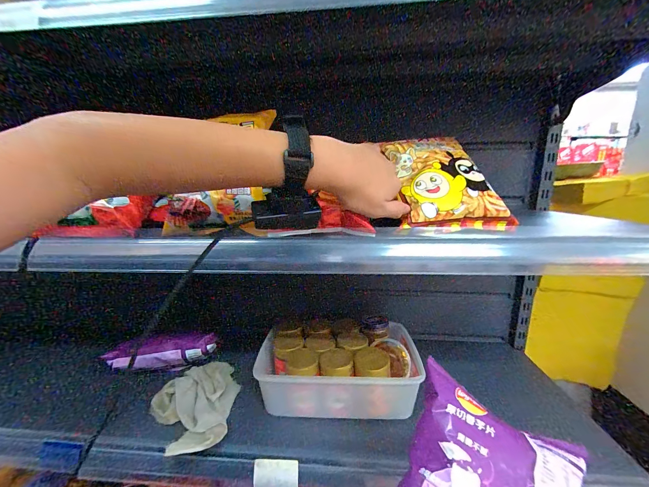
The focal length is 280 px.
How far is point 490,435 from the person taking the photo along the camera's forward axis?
25.2 centimetres

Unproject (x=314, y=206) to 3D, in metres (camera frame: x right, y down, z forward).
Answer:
(-0.010, -0.038, 0.284)

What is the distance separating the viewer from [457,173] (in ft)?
1.25

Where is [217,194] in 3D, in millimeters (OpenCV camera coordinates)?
(-138, -64, 359)

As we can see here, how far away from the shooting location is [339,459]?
442 millimetres

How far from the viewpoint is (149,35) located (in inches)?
11.84

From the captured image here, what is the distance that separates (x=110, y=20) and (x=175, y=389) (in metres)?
0.59

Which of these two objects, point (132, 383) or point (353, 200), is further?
point (132, 383)

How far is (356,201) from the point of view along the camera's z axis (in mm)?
292

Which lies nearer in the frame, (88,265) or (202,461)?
(88,265)

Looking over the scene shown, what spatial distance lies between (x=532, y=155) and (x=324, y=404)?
706 millimetres

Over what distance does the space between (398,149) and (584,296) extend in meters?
0.79

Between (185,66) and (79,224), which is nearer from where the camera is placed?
(185,66)

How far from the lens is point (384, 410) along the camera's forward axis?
50.7 centimetres

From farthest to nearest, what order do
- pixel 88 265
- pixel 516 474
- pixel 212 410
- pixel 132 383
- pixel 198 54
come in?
pixel 132 383, pixel 212 410, pixel 88 265, pixel 198 54, pixel 516 474

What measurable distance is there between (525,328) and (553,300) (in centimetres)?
19.1

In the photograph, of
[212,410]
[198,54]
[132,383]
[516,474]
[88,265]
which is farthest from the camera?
[132,383]

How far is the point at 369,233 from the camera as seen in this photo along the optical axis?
0.35 m

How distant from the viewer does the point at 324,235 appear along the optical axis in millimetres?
360

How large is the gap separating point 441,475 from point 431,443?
0.03 meters

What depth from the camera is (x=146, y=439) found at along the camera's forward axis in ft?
1.60

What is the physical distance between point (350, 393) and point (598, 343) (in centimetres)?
79.5

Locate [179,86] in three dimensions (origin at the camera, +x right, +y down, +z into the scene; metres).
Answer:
(-0.190, -0.207, 0.365)
